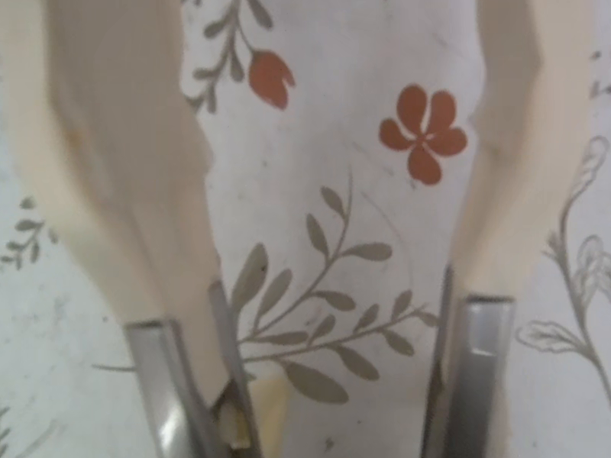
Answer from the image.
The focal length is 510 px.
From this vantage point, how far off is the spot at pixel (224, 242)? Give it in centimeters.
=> Roughly 10.3 cm from the viewpoint.
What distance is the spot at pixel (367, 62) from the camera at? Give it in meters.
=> The depth is 0.102 m.
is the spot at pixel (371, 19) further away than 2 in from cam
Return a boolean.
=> True
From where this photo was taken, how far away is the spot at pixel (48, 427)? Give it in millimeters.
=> Its depth is about 105 mm.
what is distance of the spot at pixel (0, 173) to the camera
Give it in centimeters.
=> Somewhere near 10.7 cm.
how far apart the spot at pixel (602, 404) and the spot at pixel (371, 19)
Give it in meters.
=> About 0.086 m apart.
